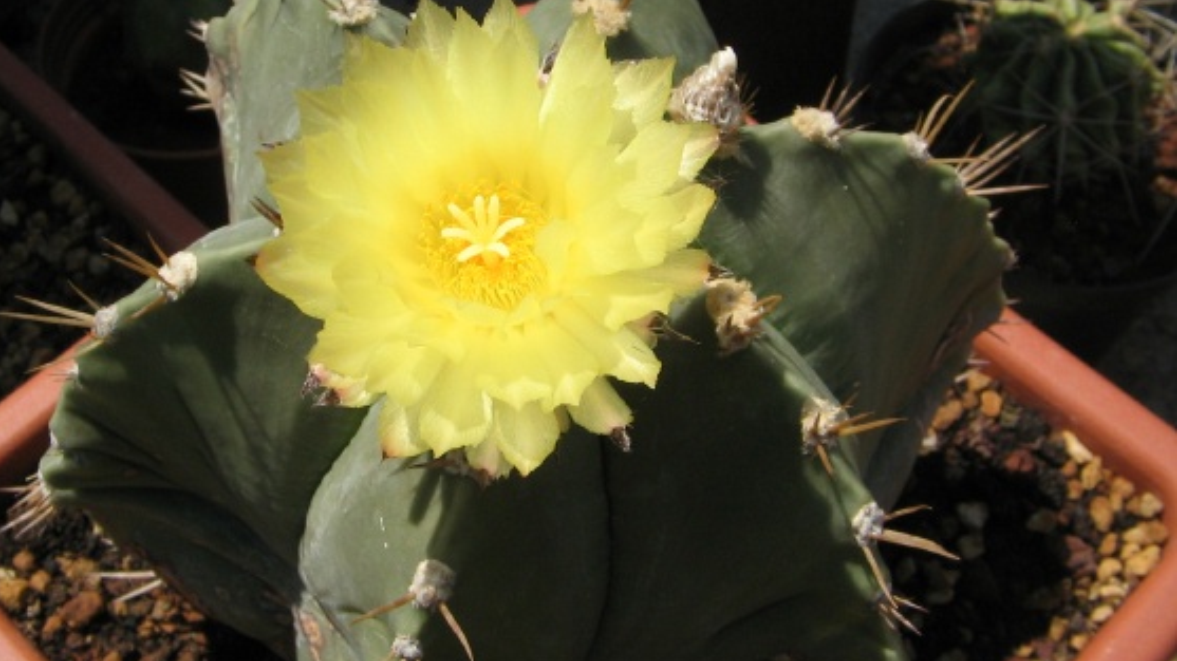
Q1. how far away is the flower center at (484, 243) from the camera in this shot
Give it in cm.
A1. around 31.1 cm

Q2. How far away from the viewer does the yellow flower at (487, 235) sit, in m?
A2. around 0.312 m

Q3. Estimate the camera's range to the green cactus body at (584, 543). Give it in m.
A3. around 0.345 m

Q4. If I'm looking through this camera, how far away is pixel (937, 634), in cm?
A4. around 45.8 cm

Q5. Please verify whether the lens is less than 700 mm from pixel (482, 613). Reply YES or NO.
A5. YES

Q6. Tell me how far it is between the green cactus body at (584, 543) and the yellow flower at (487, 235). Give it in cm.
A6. around 5.7 cm

